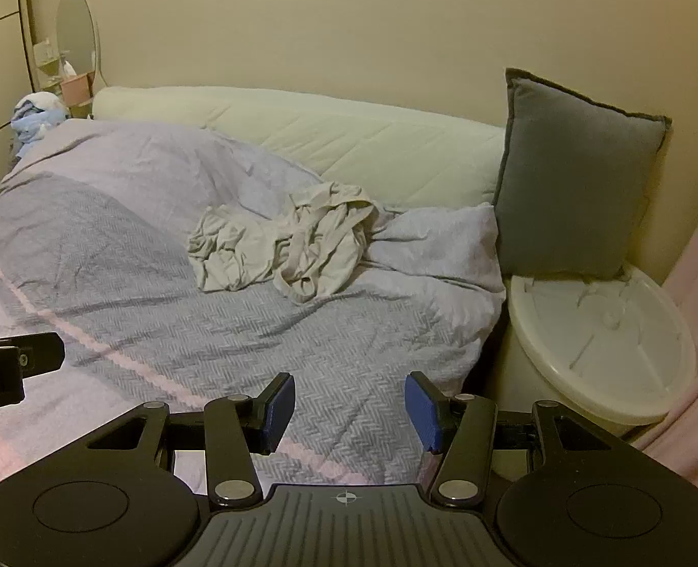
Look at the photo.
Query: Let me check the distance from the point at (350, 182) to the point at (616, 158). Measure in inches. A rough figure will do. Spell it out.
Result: Twenty-two inches.
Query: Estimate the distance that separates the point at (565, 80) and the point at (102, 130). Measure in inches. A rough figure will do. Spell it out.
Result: Forty-eight inches.
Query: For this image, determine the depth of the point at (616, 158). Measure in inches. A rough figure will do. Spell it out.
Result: Twenty-two inches.
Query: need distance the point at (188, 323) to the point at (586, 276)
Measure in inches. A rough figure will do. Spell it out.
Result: Thirty-two inches.
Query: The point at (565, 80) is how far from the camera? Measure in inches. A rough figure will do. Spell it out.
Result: Twenty-three inches.
